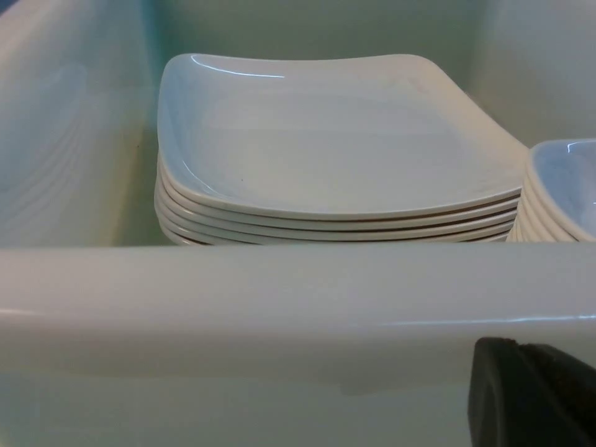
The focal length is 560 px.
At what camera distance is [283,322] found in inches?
4.65

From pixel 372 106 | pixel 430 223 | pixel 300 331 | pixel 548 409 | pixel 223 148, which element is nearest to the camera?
pixel 548 409

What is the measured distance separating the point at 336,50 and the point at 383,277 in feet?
1.547

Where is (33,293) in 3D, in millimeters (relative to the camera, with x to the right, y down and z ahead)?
(-57, 15, 122)

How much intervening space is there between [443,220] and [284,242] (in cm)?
9.0

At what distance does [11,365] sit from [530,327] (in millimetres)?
112

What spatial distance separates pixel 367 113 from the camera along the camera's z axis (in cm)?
45.0

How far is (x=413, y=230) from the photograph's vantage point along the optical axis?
12.24 inches

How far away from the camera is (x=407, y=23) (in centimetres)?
55.6

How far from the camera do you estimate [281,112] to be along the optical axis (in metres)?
0.442

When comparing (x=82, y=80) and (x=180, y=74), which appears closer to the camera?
(x=82, y=80)

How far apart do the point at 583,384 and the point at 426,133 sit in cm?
34.4

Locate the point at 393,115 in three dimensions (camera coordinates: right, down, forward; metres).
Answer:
(0.076, -0.086, 0.446)

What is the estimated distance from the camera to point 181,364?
0.121 m

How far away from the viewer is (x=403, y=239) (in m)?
0.313

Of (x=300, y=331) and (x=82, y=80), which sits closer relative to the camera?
(x=300, y=331)

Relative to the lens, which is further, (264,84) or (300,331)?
(264,84)

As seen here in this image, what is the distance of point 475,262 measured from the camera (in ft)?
0.431

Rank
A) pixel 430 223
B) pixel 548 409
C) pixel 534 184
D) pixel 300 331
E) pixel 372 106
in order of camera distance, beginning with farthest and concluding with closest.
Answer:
pixel 372 106, pixel 430 223, pixel 534 184, pixel 300 331, pixel 548 409

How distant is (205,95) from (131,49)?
6.8cm

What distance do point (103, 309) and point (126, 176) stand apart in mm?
297

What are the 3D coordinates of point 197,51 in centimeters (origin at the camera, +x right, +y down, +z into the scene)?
(-9.5, -16.4, 54.0)

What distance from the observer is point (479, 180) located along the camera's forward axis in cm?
35.6
